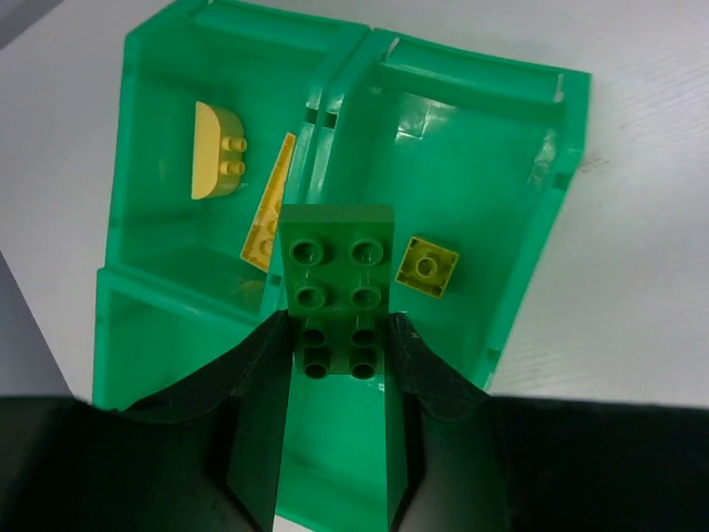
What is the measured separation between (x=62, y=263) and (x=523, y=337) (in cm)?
39.3

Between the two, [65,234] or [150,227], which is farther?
[65,234]

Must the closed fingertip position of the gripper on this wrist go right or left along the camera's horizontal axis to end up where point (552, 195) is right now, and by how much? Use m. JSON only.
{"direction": "right", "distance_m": 0.095}

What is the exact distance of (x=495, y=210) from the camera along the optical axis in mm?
268

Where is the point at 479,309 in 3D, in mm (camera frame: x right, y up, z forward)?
(82, -23, 276)

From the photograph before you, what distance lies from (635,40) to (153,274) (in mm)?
309

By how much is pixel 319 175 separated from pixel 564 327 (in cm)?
18.5

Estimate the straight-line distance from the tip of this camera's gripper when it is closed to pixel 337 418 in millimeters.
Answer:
209

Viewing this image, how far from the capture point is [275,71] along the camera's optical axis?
286mm

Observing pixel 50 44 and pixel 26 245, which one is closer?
pixel 50 44

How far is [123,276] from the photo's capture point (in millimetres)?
263

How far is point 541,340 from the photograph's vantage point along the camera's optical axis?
0.932 ft

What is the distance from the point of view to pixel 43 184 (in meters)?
0.375

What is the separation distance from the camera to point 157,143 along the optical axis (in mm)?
270

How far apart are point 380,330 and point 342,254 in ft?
0.101

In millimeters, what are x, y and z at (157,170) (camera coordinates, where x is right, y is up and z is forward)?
(-124, 66, 277)

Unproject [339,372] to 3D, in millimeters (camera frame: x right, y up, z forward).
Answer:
(-4, -34, 150)

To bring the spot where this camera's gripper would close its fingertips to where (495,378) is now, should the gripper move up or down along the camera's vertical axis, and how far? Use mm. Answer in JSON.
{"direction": "down", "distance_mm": 56}

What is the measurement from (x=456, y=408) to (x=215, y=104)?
294 millimetres

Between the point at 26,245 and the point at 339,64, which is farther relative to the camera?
the point at 26,245

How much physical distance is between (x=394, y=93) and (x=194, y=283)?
6.77 inches

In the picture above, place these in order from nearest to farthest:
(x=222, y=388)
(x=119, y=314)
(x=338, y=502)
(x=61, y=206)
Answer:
(x=222, y=388) → (x=119, y=314) → (x=338, y=502) → (x=61, y=206)

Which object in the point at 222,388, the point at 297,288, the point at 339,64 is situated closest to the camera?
the point at 222,388

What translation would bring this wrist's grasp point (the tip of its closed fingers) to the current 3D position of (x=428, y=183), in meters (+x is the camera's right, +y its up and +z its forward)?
(0.055, 0.074, 0.128)

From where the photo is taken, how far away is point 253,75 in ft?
0.963

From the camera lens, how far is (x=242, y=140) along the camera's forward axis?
298mm

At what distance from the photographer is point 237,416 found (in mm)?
79
